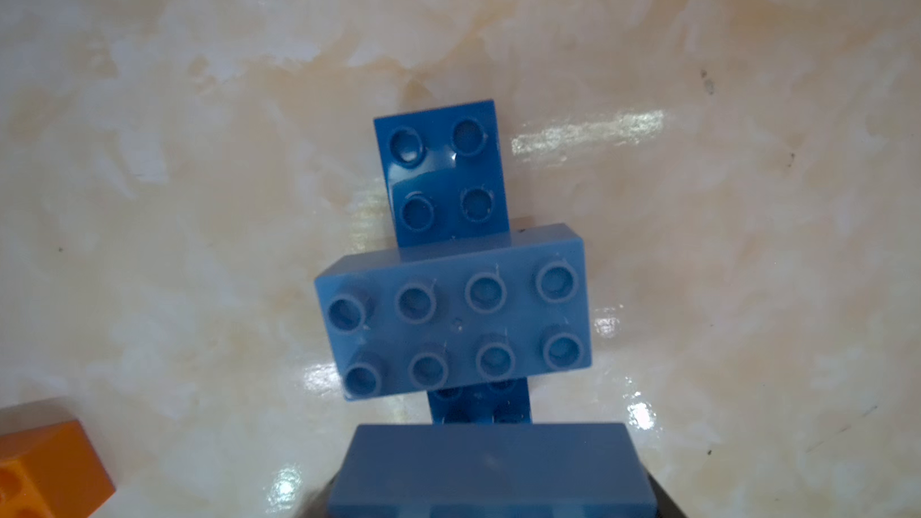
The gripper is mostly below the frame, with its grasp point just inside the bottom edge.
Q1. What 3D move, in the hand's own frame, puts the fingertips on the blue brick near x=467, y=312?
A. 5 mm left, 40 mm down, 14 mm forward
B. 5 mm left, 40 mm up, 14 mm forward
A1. B.

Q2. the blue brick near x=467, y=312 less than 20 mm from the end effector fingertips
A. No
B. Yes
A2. A.

